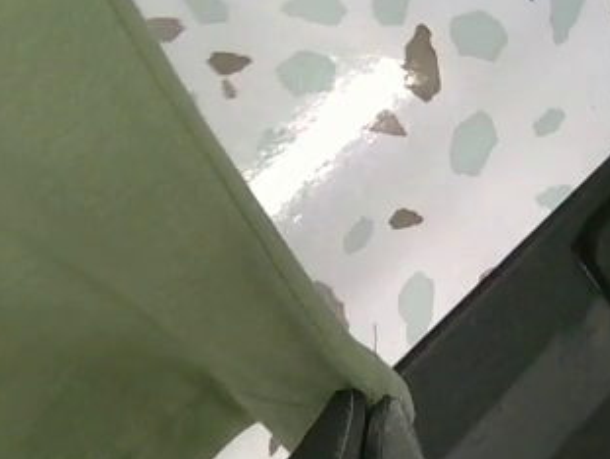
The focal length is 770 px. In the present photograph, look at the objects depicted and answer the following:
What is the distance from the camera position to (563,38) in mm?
229

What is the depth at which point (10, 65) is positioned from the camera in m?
0.187

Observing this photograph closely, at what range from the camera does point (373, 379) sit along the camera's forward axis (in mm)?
162

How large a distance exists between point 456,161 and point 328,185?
0.040 m

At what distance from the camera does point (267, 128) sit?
20.9cm

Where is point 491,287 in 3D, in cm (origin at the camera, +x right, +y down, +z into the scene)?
(5.8, 1.8, 23.2)

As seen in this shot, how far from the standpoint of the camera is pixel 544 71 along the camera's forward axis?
0.749 ft

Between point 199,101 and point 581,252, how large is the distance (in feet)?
0.414

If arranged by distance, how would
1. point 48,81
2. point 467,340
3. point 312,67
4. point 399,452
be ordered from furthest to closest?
point 467,340
point 312,67
point 48,81
point 399,452

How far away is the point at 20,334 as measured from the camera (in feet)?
0.640

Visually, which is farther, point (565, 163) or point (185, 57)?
point (565, 163)

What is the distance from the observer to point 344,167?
0.216 meters

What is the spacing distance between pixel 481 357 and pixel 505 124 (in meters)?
0.072

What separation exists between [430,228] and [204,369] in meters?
0.076

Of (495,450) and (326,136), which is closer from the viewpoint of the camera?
(326,136)

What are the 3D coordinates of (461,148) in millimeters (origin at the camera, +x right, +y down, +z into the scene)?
(47, -24, 224)

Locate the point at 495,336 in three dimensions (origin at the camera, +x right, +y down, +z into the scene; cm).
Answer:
(6.0, 3.3, 23.3)

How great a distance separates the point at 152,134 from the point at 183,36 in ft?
0.086

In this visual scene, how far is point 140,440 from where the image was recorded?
20.7 cm

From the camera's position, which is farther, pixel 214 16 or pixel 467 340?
pixel 467 340

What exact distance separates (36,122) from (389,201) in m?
0.093

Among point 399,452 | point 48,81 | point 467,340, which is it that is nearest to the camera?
point 399,452

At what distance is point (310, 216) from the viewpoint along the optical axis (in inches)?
8.46
